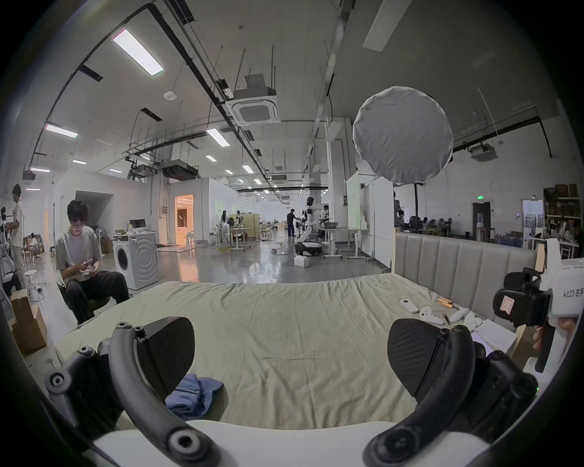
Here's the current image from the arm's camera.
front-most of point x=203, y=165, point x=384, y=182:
Point x=384, y=182.
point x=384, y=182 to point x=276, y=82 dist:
13 feet.
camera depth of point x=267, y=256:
15 feet.
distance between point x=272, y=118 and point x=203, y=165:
16 feet.
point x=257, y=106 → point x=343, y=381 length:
13 feet.
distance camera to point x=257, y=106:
9 feet.
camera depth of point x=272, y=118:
11 feet.
